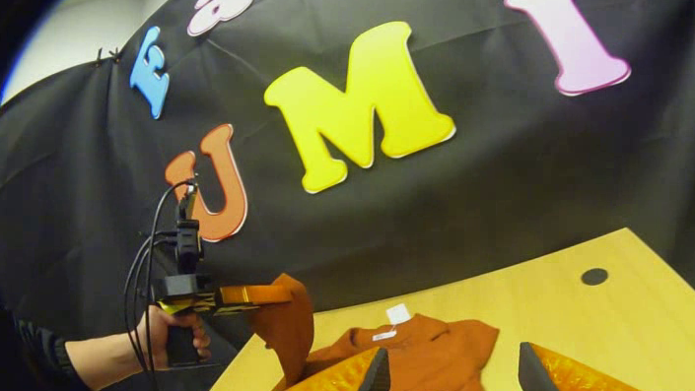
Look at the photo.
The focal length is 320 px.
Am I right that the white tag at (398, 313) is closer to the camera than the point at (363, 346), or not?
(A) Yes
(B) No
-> B
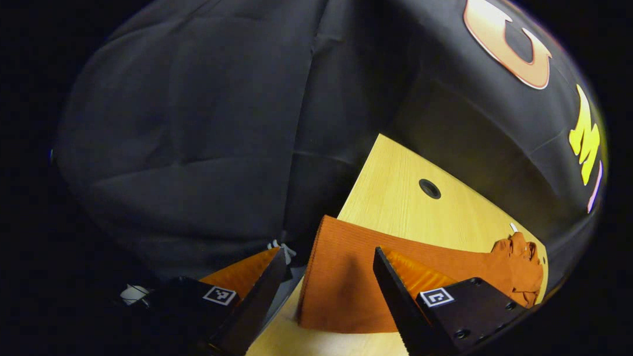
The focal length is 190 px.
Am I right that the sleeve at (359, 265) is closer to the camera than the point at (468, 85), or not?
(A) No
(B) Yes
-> B
